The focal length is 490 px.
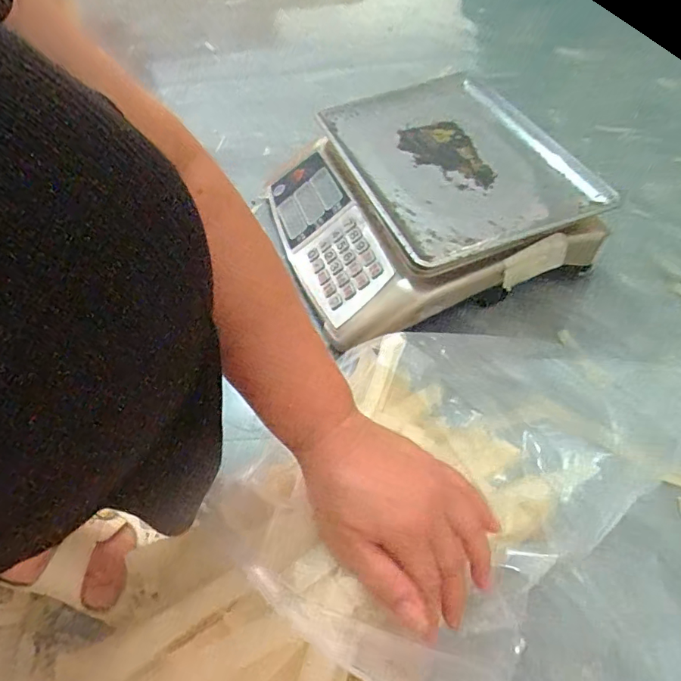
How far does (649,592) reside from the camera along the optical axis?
0.418 meters

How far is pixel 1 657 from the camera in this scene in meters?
0.408

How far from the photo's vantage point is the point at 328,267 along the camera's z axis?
59.8 centimetres

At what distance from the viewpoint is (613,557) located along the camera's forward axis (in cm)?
42.6

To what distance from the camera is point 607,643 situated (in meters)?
0.397

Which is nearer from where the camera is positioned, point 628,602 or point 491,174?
point 628,602

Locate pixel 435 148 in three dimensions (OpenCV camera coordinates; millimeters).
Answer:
(125, -252, 648)

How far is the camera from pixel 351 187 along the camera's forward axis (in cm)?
62.7

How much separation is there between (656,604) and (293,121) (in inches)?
32.12

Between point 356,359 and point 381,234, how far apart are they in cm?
21.8

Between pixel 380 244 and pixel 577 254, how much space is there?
0.744 feet

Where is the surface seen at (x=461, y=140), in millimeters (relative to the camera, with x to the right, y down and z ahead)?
(156, -259, 638)

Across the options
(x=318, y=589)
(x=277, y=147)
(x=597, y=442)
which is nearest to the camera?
(x=318, y=589)

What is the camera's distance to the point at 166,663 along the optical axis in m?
0.267

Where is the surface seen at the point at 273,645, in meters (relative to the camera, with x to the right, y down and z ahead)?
(-0.038, 0.171, 0.277)

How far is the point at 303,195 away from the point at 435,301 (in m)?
0.271

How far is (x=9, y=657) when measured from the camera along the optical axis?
408 mm

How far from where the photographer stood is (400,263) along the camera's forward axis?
1.825ft

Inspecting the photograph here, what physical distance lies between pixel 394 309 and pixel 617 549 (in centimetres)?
30.4

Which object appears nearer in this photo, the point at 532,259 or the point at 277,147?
the point at 532,259

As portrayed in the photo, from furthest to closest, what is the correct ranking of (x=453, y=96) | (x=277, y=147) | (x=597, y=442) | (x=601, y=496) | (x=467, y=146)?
1. (x=277, y=147)
2. (x=453, y=96)
3. (x=467, y=146)
4. (x=597, y=442)
5. (x=601, y=496)

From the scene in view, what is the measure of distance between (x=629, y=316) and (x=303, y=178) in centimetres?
45.5

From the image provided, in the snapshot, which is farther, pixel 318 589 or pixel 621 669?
pixel 621 669
